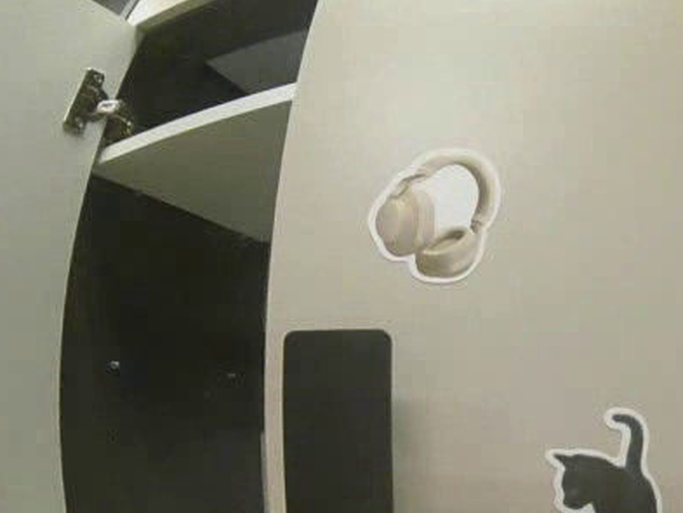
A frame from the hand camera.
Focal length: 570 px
How far away does the spot at pixel (541, 115) sit from the point where this was shot in centimeters? Format: JSON
Answer:
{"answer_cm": 20.6}
How far away does the spot at pixel (263, 9) sit from the point where this was shot in centimeters? Format: JSON
Answer:
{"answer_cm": 47.4}
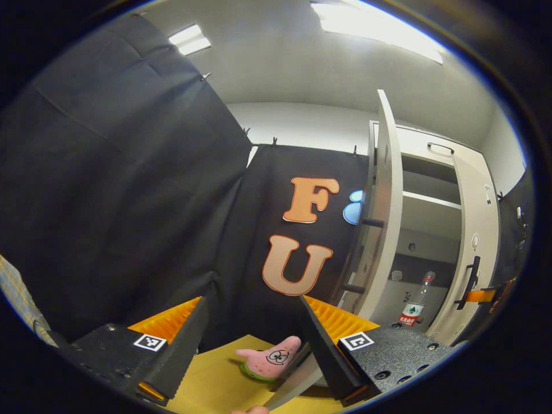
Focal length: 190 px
How far away does the spot at pixel (334, 249) sit from the point where this was shot in centimeters? Format: JSON
Answer:
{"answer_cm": 81.7}
How far away does the spot at pixel (255, 89) sit from the point where this was shot in centimeters? Format: JSON
Answer:
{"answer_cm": 171.4}
